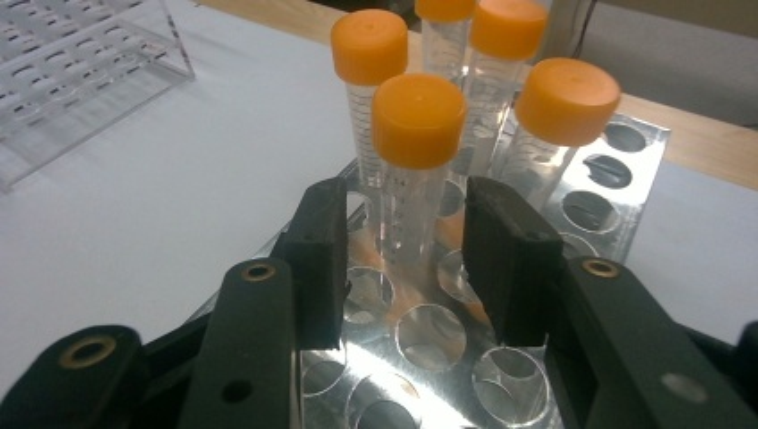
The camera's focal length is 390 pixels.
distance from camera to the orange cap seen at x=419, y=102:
81 millimeters.
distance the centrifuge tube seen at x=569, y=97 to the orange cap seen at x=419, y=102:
34 millimeters.
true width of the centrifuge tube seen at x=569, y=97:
18 millimeters.
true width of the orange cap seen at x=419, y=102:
19 millimeters.
